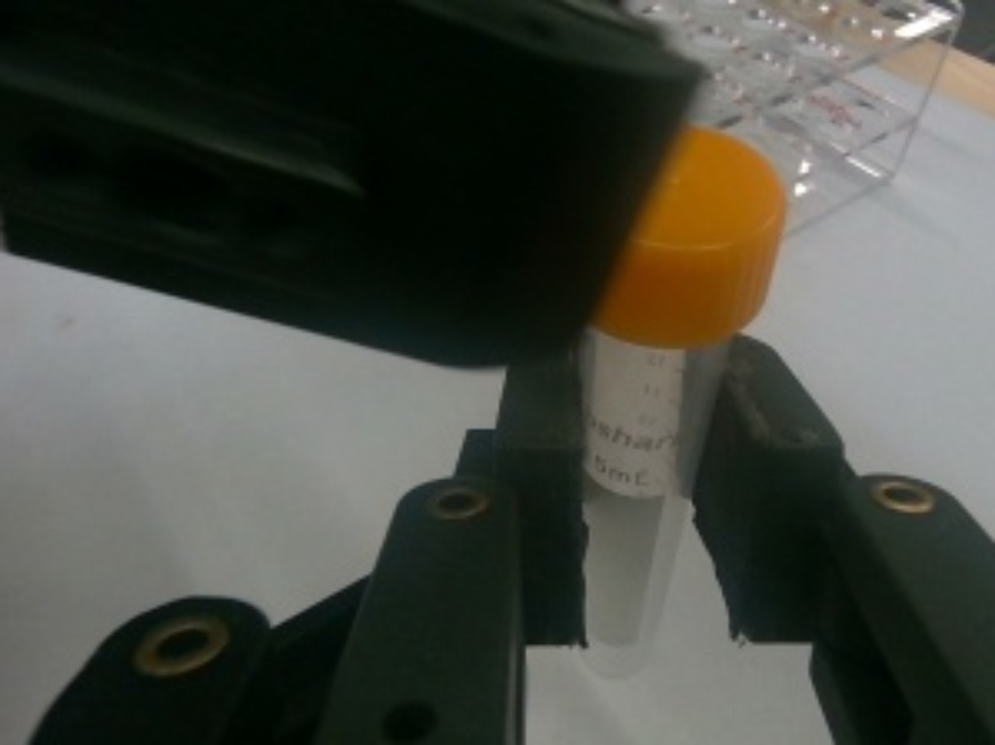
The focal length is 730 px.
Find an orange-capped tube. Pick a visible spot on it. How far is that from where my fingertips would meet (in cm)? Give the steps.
Where the fingertips would meet: at (641, 441), depth: about 11.2 cm
Orange-capped tube: at (687, 291), depth: about 6.5 cm
Forward = object depth - fingertip depth = 6.5 - 11.2 = -4.7 cm
Right of the fingertips: about 0.0 cm
Down from the fingertips: about -1.6 cm
Distance = sqrt(forward^2 + right^2 + down^2) = sqrt((-4.7)^2 + 0.0^2 + (-1.6)^2) = 5.0 cm
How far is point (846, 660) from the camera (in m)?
0.076
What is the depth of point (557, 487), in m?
0.078
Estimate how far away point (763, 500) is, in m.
0.078
